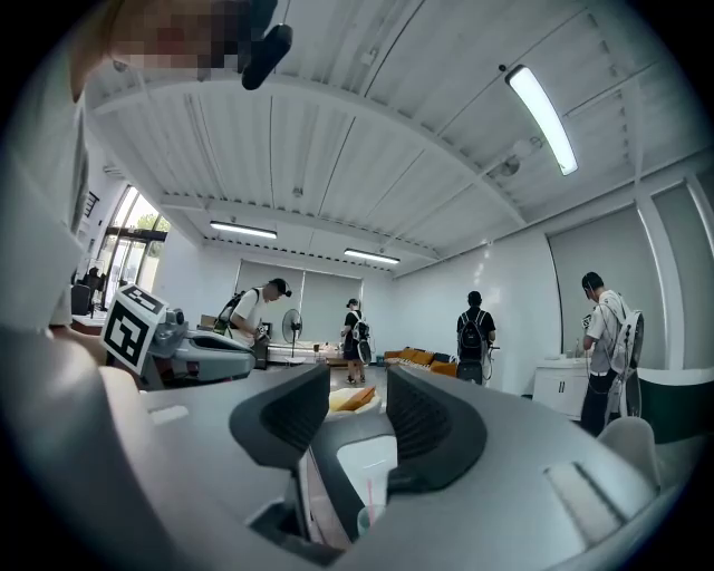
Camera-to-point [322, 173] range?
1.7m
depth from camera for point [482, 241]
2.4m
Could you estimate how far point [334, 218] is from the camera?
2.6m
Which lies at a shorter distance from the camera: point [401, 210] or point [437, 180]?
point [437, 180]
please estimate depth for point [224, 164]
1.4m
Tell me how far into the scene point [388, 182] sits, measured from the camera.
1.8m
